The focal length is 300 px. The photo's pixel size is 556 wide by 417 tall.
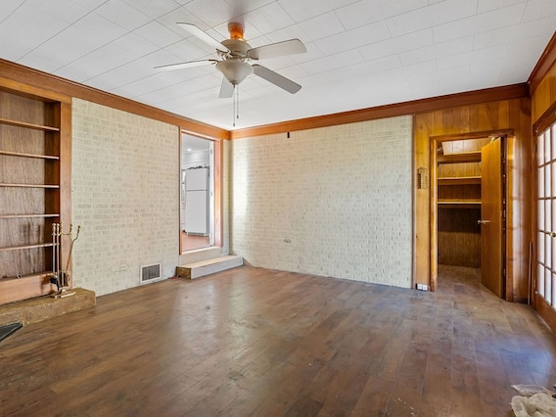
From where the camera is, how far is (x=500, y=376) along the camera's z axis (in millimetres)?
2295

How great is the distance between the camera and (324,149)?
5.52m

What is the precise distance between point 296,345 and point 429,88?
3.75m

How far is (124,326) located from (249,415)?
1979 mm

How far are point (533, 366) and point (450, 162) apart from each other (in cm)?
475

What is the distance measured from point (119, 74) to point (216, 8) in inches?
76.8

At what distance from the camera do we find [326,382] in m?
2.21

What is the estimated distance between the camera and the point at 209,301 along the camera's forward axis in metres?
4.06

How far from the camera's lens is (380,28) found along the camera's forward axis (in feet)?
8.94

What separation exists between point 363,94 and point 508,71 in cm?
169

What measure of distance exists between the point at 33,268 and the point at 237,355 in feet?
10.1

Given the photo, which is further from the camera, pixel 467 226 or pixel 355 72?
pixel 467 226

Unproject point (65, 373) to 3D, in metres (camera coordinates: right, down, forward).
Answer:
(-1.63, 1.27, 2.29)

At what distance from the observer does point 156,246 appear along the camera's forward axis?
5.08 m

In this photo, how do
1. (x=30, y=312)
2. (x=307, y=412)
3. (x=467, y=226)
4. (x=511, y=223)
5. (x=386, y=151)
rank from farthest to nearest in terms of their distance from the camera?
(x=467, y=226)
(x=386, y=151)
(x=511, y=223)
(x=30, y=312)
(x=307, y=412)

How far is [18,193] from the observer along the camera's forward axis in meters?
3.66

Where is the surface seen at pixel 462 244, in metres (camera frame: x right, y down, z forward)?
(3.83, 0.74, 6.29)

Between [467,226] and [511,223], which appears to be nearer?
[511,223]

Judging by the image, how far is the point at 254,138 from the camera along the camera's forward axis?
637 cm

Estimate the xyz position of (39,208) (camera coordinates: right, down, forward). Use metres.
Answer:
(-3.08, 0.01, 3.86)

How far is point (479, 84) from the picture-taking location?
4009mm

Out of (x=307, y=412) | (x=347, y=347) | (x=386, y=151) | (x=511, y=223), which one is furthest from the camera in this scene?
(x=386, y=151)

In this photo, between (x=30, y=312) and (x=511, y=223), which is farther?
(x=511, y=223)
